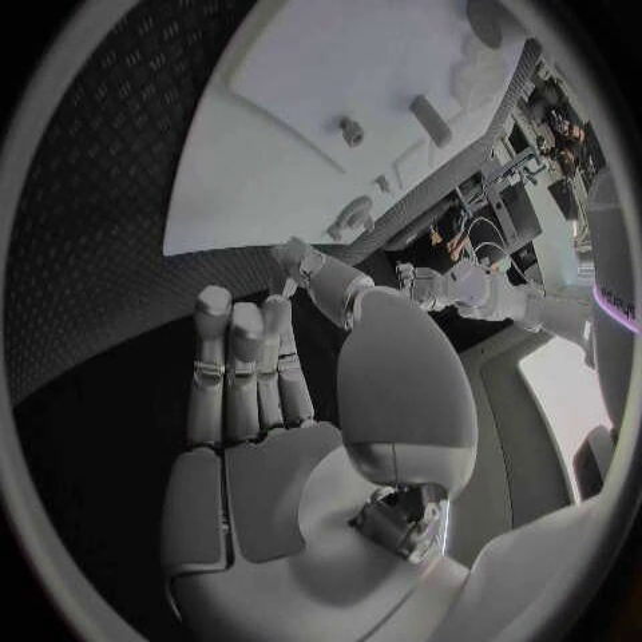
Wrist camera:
1. From the camera, how far is point x=353, y=158, in cm?
13.2 centimeters
2. From the camera, how far is point x=368, y=161, in cm?
15.5 centimeters
3. From the camera, how far is point x=435, y=166, in cm?
24.6 centimeters
4. From the camera, how far is point x=253, y=193, in cm?
12.2 centimeters
